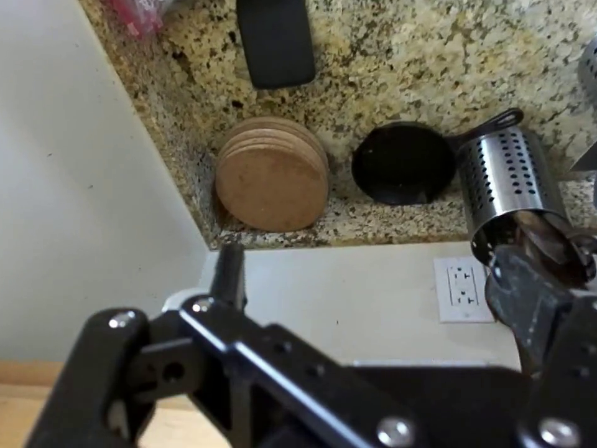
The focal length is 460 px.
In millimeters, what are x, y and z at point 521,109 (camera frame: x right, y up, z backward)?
(309, 160, -645)

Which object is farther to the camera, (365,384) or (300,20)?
(300,20)

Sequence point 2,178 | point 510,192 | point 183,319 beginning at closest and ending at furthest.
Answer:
point 183,319
point 2,178
point 510,192

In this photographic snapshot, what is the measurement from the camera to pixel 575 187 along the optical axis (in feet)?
2.31

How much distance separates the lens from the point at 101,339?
9.8cm

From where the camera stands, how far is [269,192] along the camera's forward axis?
71.1 cm

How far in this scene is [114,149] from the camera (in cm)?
56.4

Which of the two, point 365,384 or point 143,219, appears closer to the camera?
point 365,384

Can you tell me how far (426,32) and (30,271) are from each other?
0.54 metres

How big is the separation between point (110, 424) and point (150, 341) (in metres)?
0.03

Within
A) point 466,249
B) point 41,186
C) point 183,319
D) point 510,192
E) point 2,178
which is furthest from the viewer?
point 466,249

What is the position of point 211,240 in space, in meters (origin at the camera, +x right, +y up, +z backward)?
(-0.152, -0.029, -0.793)

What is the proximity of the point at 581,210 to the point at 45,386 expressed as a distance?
2.311 feet

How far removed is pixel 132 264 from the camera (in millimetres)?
592

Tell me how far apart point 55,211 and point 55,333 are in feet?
0.41

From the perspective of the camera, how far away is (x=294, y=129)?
2.228 ft

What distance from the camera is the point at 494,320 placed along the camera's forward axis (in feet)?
1.99

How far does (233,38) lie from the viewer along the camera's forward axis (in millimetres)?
623

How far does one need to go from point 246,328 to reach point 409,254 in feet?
2.11

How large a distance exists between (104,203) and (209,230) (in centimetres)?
25.1

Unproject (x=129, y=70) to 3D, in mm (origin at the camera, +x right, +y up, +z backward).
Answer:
(-215, 195, -571)

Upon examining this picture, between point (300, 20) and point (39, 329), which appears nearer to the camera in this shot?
point (39, 329)

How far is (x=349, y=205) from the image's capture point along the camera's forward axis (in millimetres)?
788
